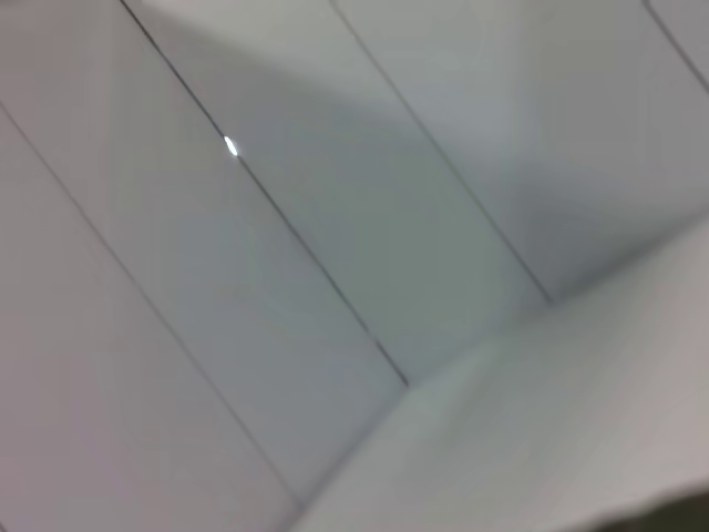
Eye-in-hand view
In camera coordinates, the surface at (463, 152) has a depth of 48.0 in.
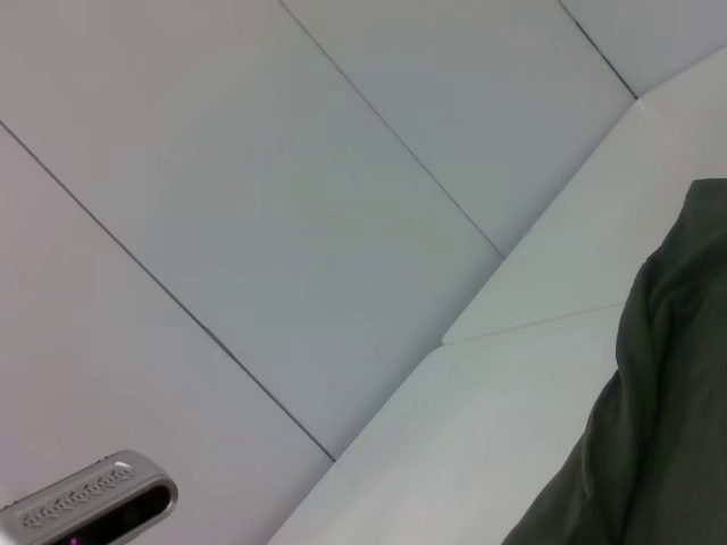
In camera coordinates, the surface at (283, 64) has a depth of 35.2 in.
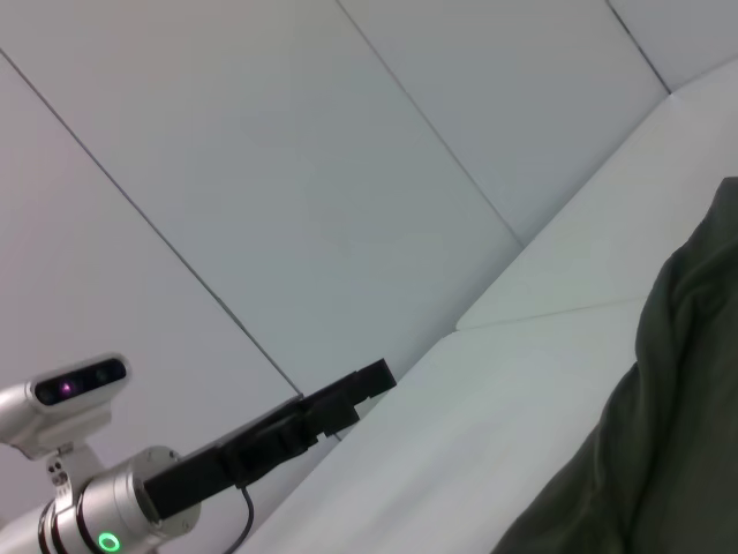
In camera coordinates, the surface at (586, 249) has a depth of 31.8 in.
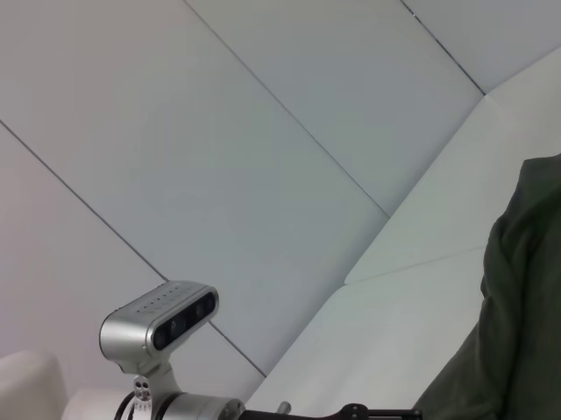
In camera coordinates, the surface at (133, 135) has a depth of 33.4 in.
